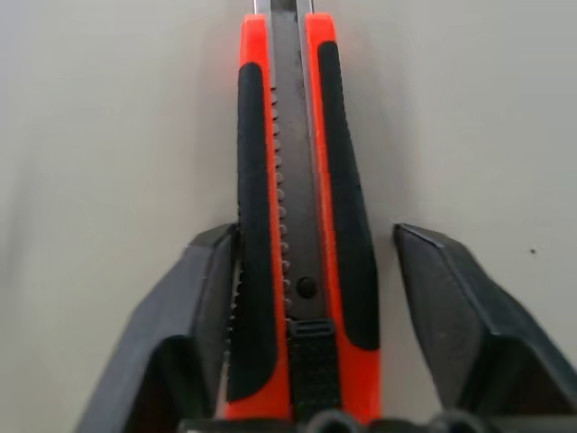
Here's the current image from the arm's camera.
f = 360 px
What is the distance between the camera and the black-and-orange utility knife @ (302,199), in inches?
~3.8 inches.
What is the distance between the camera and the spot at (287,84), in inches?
~4.1 inches.
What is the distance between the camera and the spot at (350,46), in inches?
~4.5 inches.
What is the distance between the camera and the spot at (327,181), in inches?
~3.6 inches.
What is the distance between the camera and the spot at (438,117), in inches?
~4.3 inches.
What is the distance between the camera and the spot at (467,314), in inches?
~2.5 inches.
